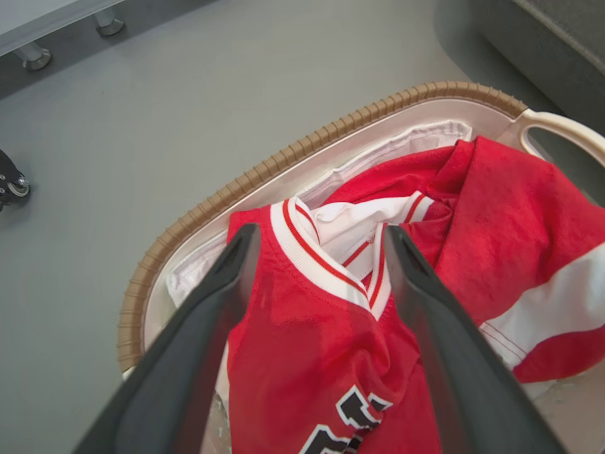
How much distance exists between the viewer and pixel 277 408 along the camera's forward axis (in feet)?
0.522

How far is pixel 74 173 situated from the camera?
14.08 inches

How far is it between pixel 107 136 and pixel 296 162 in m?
0.295

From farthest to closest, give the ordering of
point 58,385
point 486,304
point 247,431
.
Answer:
point 58,385, point 486,304, point 247,431

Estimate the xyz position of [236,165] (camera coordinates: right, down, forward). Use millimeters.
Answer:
(-77, -73, 363)

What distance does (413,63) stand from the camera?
1.363ft

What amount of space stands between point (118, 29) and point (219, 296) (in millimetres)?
512

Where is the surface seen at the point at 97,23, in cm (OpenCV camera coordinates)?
(-28.9, -28.7, 41.9)

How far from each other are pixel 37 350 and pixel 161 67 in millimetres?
359

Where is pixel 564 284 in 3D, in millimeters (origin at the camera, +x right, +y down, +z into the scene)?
(152, 33, 169)

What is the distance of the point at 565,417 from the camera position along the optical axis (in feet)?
0.576

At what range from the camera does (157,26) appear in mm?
432

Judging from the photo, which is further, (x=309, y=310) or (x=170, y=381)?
(x=309, y=310)

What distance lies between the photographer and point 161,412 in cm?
5.5

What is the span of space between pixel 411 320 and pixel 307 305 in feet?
0.321

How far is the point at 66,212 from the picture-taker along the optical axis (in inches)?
13.48

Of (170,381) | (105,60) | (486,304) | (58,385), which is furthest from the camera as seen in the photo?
(105,60)

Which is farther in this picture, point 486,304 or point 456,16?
point 456,16

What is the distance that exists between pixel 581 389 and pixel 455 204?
142 millimetres

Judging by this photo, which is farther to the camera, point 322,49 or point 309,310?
point 322,49

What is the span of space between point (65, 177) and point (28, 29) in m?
0.171

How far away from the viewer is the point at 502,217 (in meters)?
0.184

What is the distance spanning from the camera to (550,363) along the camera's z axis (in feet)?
0.623
